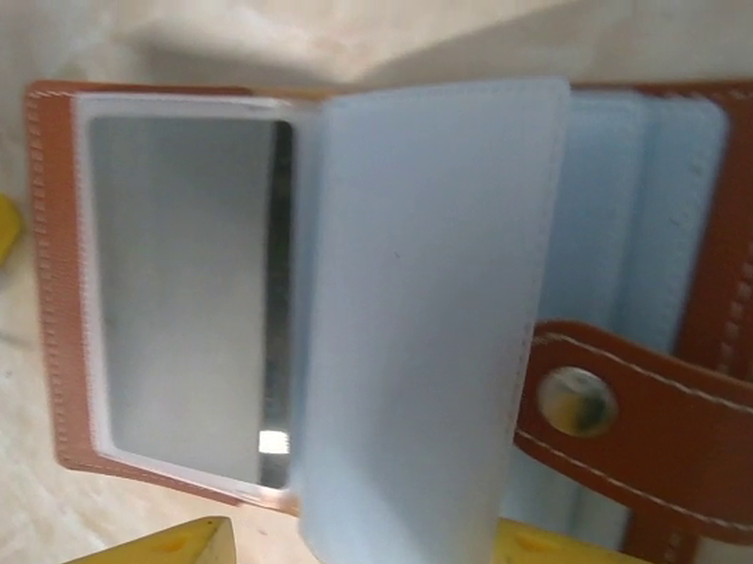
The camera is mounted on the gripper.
**Which side edge, left or right, could the grey credit card seen at (x=176, y=277) reach only after the longer sideways trip?
(a) right
(b) left**
a

**If a box is put right beside the pale blue inner leaf seen at (x=424, y=318) on its left-hand side in the picture, is it horizontally closer to the grey credit card seen at (x=176, y=277) than the pale blue inner leaf seen at (x=424, y=318) is?
(a) yes
(b) no**
a

**Subtracting the camera distance of the grey credit card seen at (x=176, y=277) from that of the pale blue inner leaf seen at (x=424, y=318), is the result negative or positive?
(a) negative
(b) positive**
a

